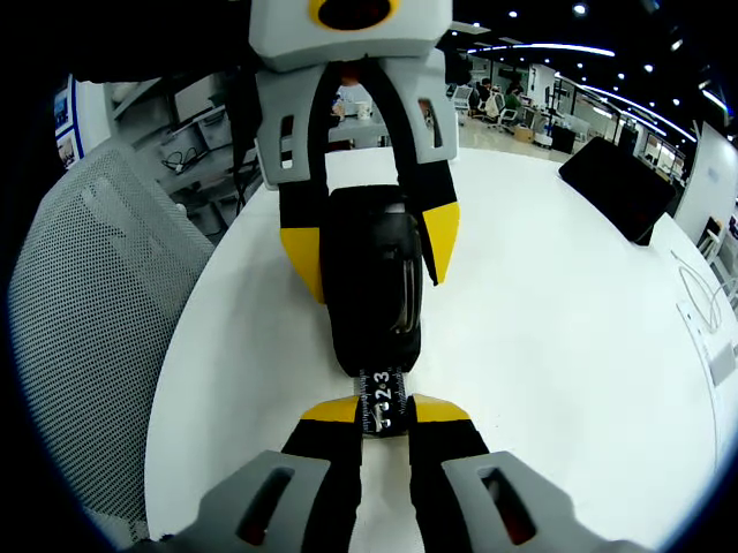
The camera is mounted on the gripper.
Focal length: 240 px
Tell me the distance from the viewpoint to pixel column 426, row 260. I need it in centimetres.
12.9
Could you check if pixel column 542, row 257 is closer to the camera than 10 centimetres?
no
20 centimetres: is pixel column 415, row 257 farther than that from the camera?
no
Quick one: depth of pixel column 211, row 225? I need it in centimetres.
125.7
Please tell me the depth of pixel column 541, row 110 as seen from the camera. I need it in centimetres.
299.6
